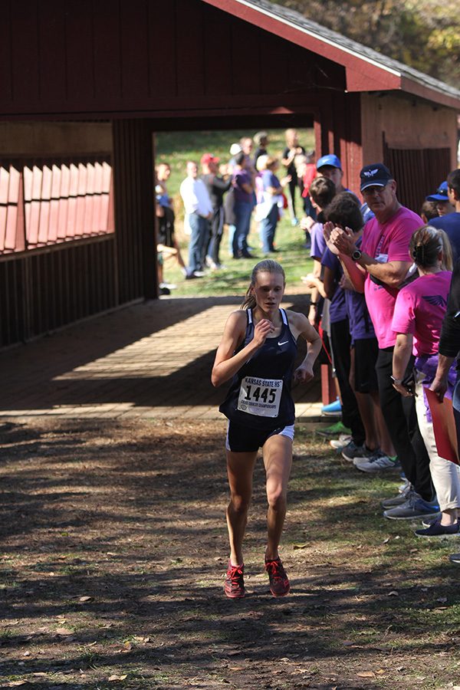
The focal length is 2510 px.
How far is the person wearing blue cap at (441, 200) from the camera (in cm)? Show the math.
Opposite edges: (441, 183), (448, 213)
True size: about 23.4 cm
Size in the image = sqrt((448 - 441)^2 + (213 - 183)^2) = 31 px
Distance = focal length * true size / size in the image = 2510 * 23.4 / 31 = 1894.6 cm
